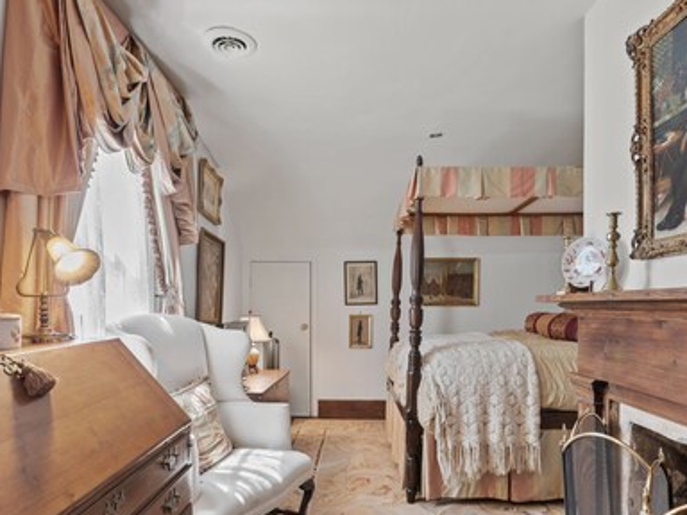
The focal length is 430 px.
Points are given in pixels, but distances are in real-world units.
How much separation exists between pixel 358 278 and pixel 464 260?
1.18 m

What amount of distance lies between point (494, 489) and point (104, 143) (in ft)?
8.88

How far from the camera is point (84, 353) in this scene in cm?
125

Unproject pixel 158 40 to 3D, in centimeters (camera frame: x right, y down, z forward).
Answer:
(-95, -110, 239)

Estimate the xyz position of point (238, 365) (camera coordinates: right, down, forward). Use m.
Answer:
(-0.59, 0.62, 2.39)

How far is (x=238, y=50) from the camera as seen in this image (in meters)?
2.47

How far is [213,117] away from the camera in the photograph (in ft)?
10.7

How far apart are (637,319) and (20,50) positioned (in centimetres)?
218

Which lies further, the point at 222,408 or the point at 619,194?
the point at 222,408

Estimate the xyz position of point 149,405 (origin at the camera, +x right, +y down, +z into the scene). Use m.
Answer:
(-0.60, 0.46, 1.29)

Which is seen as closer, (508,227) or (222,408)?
(222,408)

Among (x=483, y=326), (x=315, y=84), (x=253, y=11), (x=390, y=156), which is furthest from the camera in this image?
(x=483, y=326)

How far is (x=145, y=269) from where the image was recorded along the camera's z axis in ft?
8.27

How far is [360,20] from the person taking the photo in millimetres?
2243

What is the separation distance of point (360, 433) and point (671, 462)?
295 cm

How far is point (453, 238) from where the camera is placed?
15.6 ft

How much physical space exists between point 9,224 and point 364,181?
300 centimetres

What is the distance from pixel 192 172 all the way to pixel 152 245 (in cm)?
79

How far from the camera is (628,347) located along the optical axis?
133 cm

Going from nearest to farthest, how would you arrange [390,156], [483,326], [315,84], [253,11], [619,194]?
[619,194]
[253,11]
[315,84]
[390,156]
[483,326]

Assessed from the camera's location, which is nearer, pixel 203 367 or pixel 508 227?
pixel 203 367

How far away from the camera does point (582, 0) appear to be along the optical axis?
2.06 m

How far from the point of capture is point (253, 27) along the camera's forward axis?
90.3 inches
